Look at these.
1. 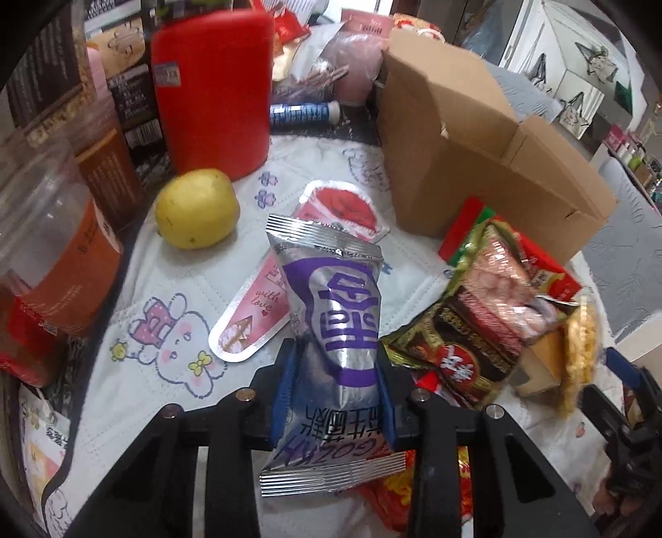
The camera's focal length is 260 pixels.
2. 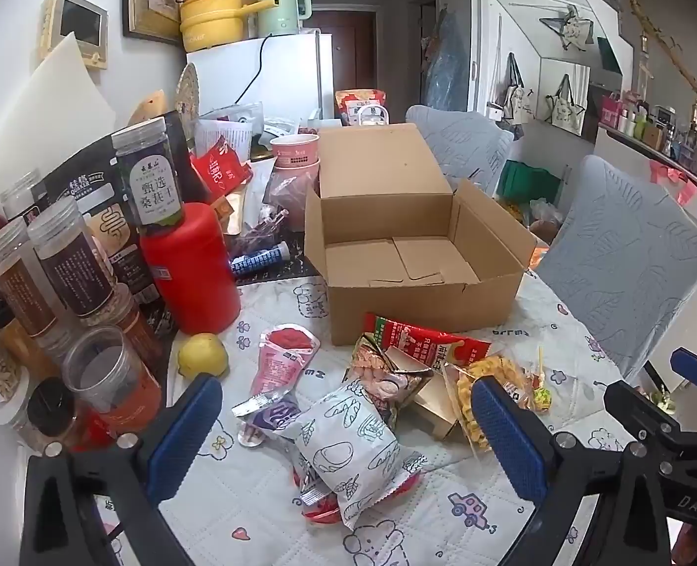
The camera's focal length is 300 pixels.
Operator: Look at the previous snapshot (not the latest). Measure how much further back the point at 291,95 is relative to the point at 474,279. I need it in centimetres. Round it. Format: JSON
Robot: {"answer_cm": 15}
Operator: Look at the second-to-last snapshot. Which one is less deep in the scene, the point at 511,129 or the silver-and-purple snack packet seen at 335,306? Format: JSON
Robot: {"answer": "silver-and-purple snack packet seen at 335,306"}
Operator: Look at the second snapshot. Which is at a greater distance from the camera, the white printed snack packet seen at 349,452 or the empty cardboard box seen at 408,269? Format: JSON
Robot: {"answer": "empty cardboard box"}
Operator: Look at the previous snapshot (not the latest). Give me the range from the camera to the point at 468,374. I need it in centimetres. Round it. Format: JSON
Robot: {"answer_cm": 11}
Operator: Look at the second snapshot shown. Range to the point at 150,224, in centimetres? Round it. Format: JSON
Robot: {"answer_cm": 26}
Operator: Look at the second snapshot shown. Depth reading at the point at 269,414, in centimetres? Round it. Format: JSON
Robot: {"answer_cm": 24}
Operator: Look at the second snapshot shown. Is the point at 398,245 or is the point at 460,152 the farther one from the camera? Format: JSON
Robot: {"answer": "point at 460,152"}
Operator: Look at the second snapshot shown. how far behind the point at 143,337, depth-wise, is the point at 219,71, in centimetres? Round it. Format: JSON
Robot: {"answer_cm": 49}
